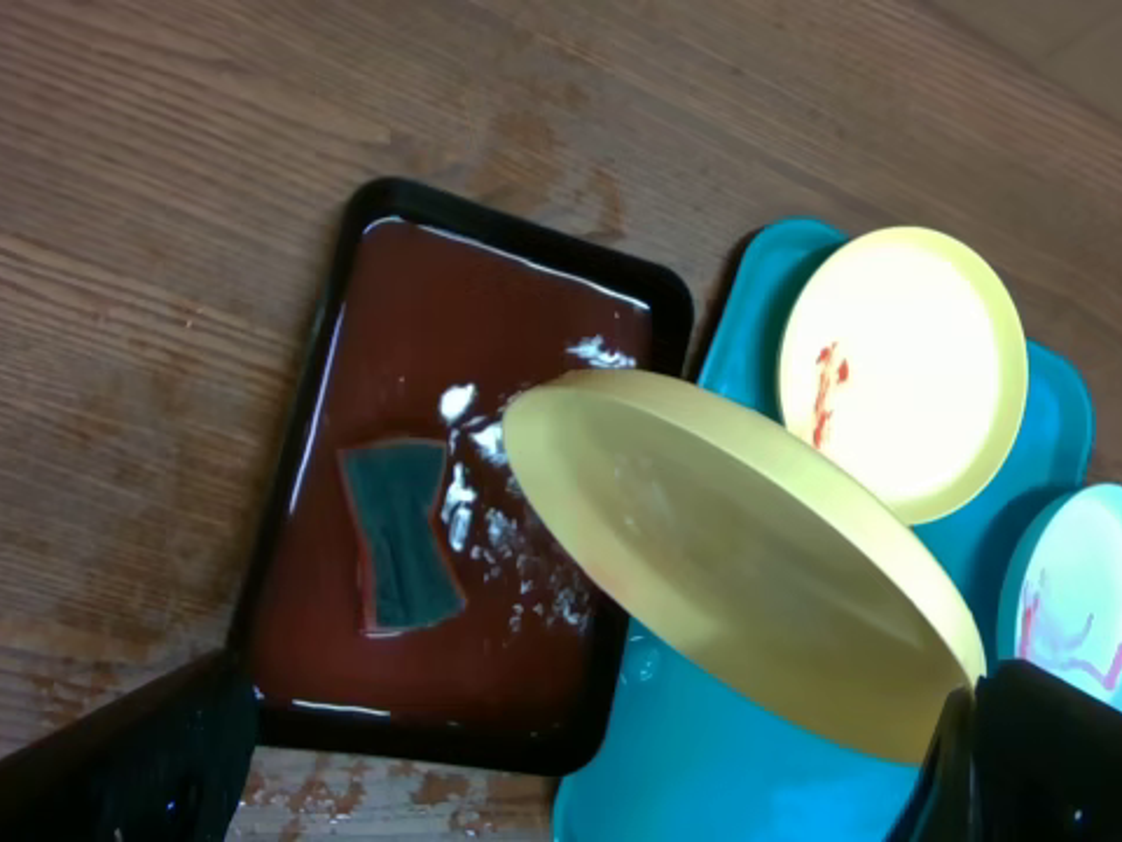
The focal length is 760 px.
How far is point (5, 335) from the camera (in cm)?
33.8
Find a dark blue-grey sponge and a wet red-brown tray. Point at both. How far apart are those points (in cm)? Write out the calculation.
Dark blue-grey sponge: pixel (403, 539), depth ≈ 39.0 cm
Wet red-brown tray: pixel (452, 305), depth ≈ 40.3 cm
Gap across the image ≈ 12.4 cm
Depth gap = 40.3 - 39.0 = 1.3 cm
Total distance = √(gap across the image² + depth gap²) = √(12.4² + 1.3²) = 12.5 cm
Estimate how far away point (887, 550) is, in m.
0.19
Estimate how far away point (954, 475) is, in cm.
50.3
